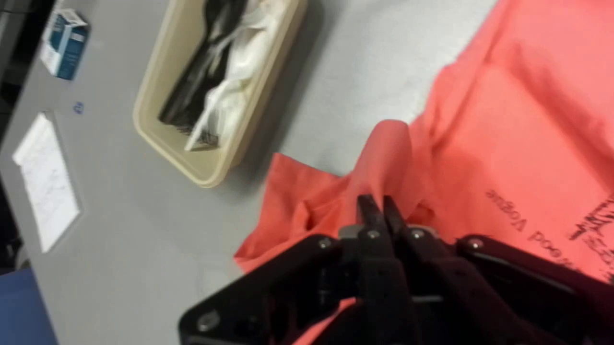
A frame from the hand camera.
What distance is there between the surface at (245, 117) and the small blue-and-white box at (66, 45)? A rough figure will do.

41 cm.

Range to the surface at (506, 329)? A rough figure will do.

7 cm.

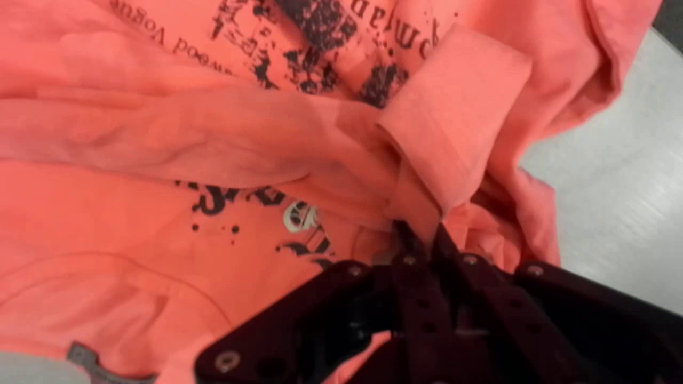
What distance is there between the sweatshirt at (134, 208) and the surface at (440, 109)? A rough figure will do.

18 cm.

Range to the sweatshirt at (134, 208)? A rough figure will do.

23 cm.

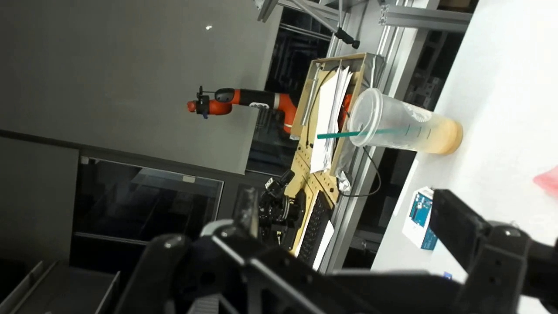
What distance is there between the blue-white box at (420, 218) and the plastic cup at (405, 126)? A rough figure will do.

17 cm.

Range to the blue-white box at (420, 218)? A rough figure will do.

57 cm.

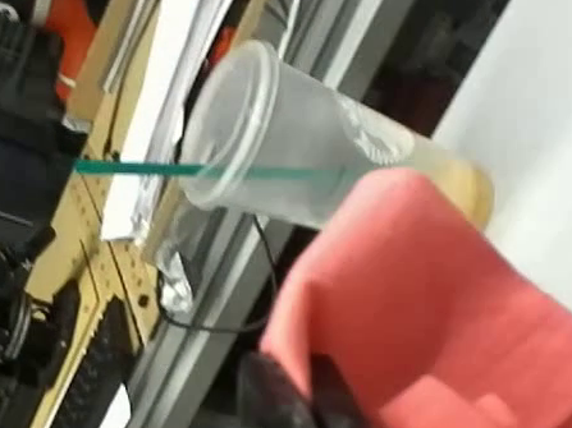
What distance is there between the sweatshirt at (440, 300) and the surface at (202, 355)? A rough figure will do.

75 cm.

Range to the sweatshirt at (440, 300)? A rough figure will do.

18 cm.

